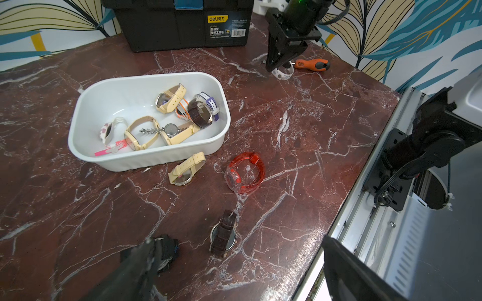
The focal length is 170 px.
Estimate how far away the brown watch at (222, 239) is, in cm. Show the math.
Actual size ≈ 6.1 cm
Edges: (222, 256), (224, 211)
Size in the image = √((224 − 222)² + (256 − 211)²) = 45 px
Distance = focal length × actual size / size in the image = 170 × 6.1 / 45 = 23.0 cm
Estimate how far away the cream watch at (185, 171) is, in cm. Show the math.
Actual size ≈ 7.5 cm
Edges: (169, 182), (205, 159)
Size in the image = √((205 − 169)² + (182 − 159)²) = 43 px
Distance = focal length × actual size / size in the image = 170 × 7.5 / 43 = 29.7 cm
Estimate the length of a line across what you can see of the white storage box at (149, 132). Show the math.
Actual size ≈ 17.1 cm
Edges: (142, 75), (153, 165)
Size in the image = √((153 − 142)² + (165 − 75)²) = 91 px
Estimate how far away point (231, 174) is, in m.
0.282
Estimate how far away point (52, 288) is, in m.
0.216
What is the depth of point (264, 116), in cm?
39.9
